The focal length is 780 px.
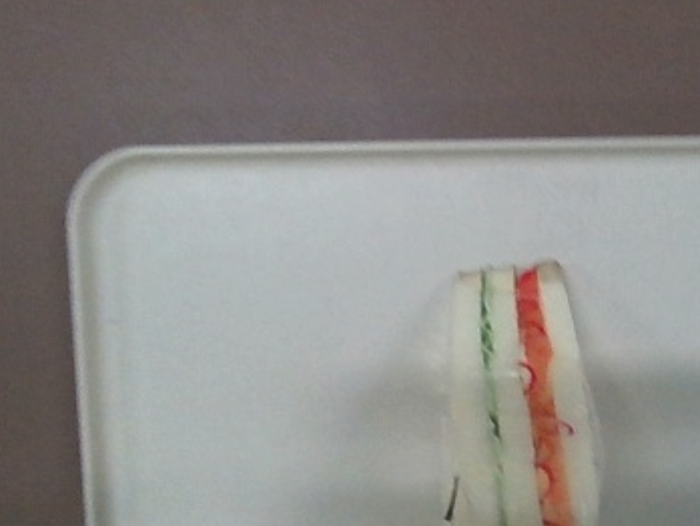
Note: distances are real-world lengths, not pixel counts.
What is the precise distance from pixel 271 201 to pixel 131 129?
70 millimetres

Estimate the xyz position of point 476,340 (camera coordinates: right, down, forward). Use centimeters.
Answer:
(5.1, 3.1, 30.8)

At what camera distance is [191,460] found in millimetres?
364

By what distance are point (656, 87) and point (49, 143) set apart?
27.1cm

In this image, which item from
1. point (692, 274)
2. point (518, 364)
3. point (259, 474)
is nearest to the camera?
point (518, 364)

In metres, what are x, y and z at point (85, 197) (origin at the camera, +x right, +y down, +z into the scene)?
(-0.115, -0.028, 0.366)

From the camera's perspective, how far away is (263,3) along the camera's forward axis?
1.166ft

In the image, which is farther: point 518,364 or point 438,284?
point 438,284

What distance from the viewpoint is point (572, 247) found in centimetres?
33.7

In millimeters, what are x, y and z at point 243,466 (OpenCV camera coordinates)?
(-47, 93, 361)

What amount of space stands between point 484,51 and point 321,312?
13.6cm

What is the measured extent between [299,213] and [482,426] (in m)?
0.129

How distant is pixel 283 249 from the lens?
35.5 cm

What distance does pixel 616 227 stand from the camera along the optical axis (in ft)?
1.096

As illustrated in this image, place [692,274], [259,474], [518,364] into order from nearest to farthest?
1. [518,364]
2. [692,274]
3. [259,474]

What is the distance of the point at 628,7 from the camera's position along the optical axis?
0.332 metres

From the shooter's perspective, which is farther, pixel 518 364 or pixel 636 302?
pixel 636 302

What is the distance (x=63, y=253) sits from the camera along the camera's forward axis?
371 mm

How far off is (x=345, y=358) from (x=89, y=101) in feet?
0.527

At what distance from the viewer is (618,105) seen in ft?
1.096

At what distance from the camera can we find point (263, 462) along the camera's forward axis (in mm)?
359

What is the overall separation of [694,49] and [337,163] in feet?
0.543
